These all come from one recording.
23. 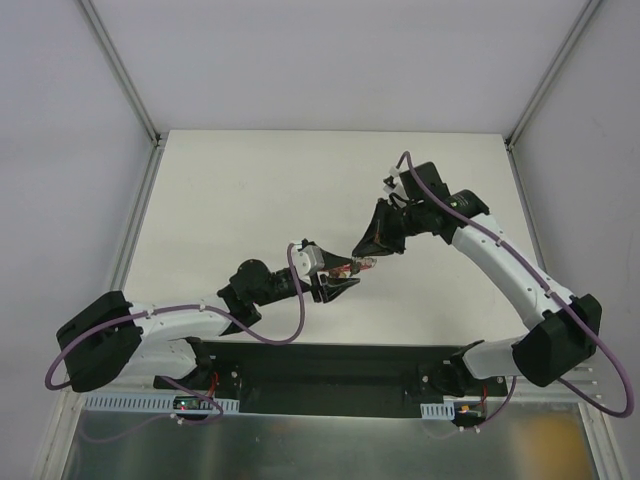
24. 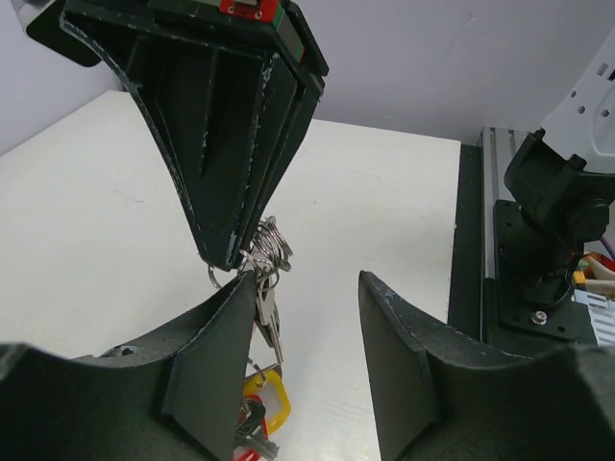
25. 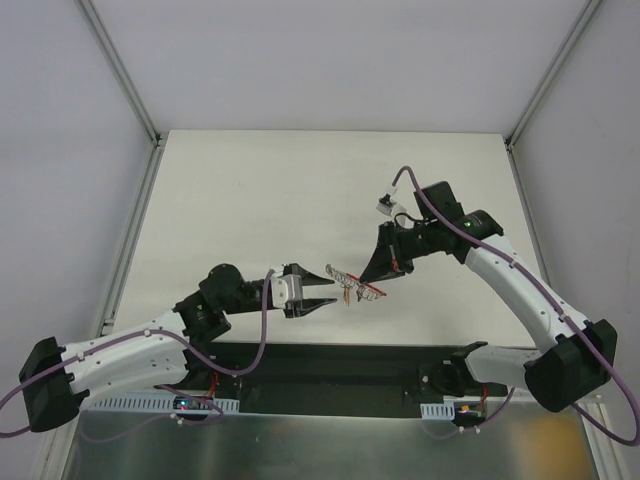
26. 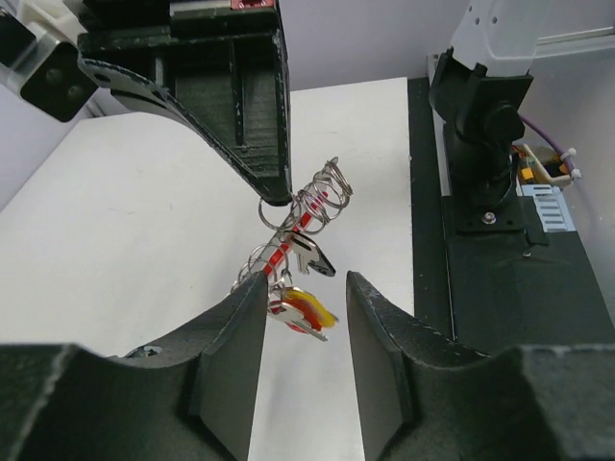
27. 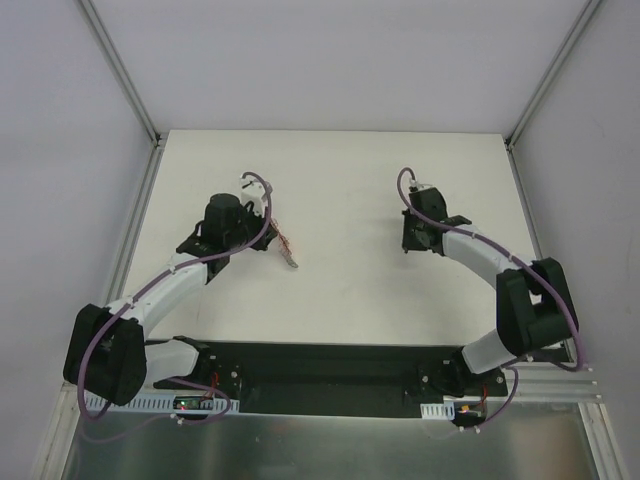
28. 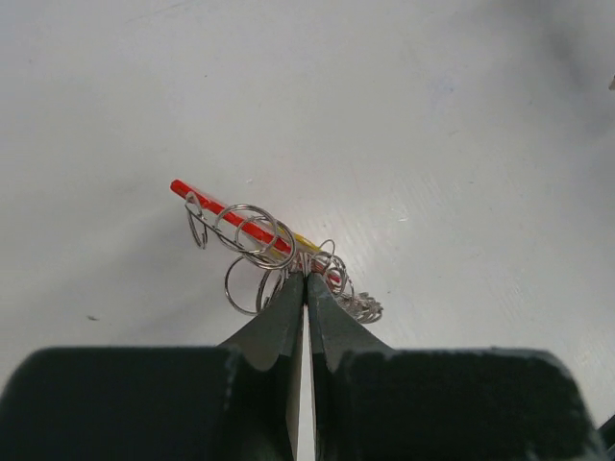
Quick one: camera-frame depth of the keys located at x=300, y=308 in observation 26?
8.3 inches
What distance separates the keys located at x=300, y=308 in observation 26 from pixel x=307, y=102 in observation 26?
20.4 inches
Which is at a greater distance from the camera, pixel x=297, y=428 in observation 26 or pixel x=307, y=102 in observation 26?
Pixel x=307, y=102 in observation 26
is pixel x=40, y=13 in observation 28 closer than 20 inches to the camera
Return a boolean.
True
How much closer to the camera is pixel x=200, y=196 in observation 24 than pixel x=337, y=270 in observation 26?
10.8 inches
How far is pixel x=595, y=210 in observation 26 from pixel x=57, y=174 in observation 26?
32.5 inches
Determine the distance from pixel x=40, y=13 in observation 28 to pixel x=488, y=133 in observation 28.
13.5 inches
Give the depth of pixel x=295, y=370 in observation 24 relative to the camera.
13.3 inches
